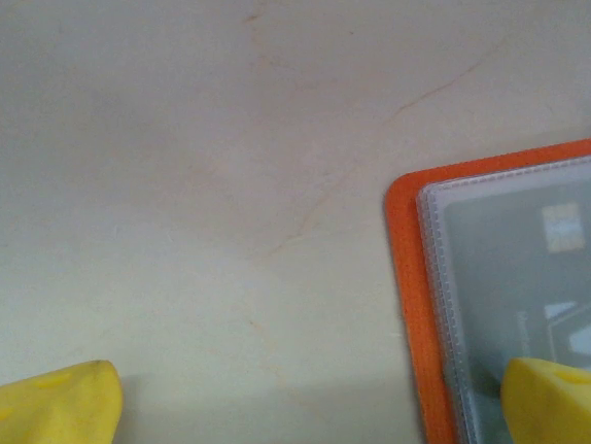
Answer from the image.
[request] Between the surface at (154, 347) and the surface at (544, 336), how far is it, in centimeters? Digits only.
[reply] 9.8
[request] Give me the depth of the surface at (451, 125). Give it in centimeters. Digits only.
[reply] 10.4
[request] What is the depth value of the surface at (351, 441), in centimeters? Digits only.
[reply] 10.1
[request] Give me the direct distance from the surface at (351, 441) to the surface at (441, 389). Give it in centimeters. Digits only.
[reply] 2.6
